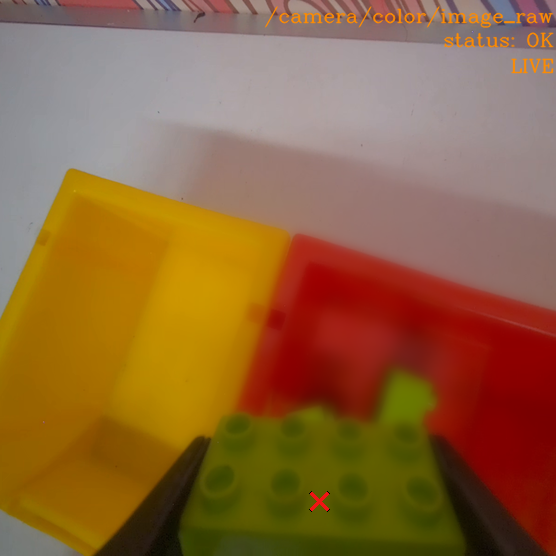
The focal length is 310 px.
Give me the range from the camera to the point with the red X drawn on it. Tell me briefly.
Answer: Around 6.8 centimeters.
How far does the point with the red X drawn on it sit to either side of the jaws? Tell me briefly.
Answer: Probably 0.3 centimeters right.
